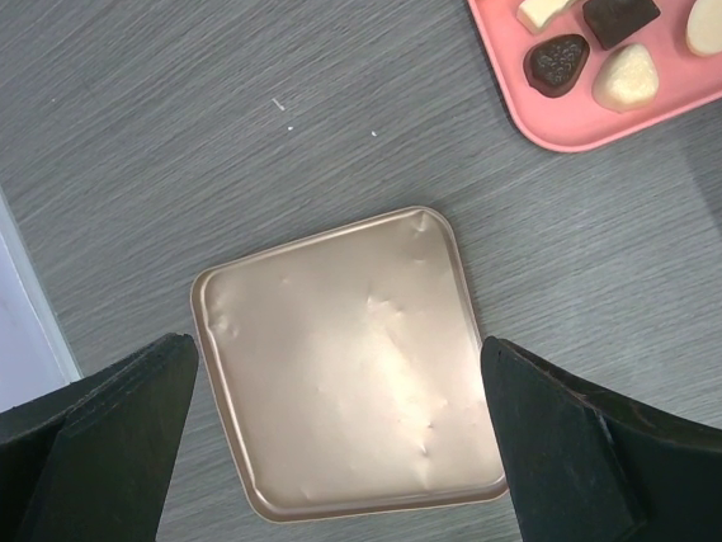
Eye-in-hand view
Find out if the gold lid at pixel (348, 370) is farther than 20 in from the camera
No.

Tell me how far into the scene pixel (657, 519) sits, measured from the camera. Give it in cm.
Around 6.7 cm.

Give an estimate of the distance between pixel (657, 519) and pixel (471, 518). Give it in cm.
About 28.1 cm.

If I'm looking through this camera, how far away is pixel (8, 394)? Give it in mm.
Maybe 397 mm.

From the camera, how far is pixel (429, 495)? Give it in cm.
Estimated at 32.0 cm.

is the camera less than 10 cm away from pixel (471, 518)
No.

